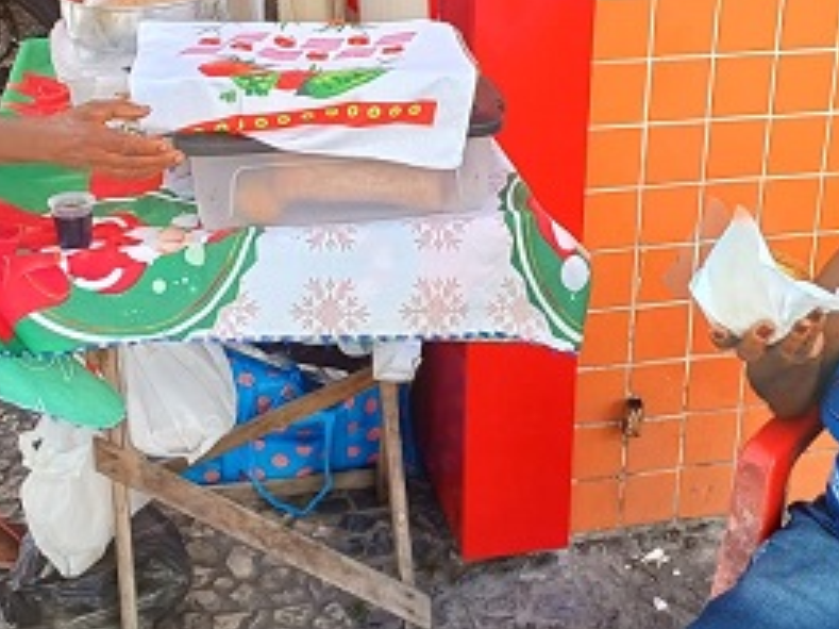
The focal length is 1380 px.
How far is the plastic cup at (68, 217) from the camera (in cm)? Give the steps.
Edges: (71, 191), (71, 251)
Actual size ≈ 7.8 cm
Apparent size = 251 - 191 = 60 px
Distance = focal length × actual size / apparent size = 1380 × 7.8 / 60 = 179.4 cm
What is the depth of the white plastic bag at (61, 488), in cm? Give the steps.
Edges: (59, 422), (69, 577)
Actual size ≈ 25.3 cm
Apparent size = √((69 - 59)² + (577 - 422)²) = 155 px
Distance = focal length × actual size / apparent size = 1380 × 25.3 / 155 = 225.3 cm
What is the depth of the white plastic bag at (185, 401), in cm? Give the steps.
Edges: (188, 341), (188, 462)
Actual size ≈ 19.2 cm
Apparent size = 462 - 341 = 121 px
Distance = focal length × actual size / apparent size = 1380 × 19.2 / 121 = 219.0 cm
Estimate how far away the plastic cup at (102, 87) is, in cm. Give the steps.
Edges: (70, 90), (127, 83)
Actual size ≈ 8.9 cm
Apparent size = √((127 - 70)² + (90 - 83)²) = 57 px
Distance = focal length × actual size / apparent size = 1380 × 8.9 / 57 = 215.5 cm
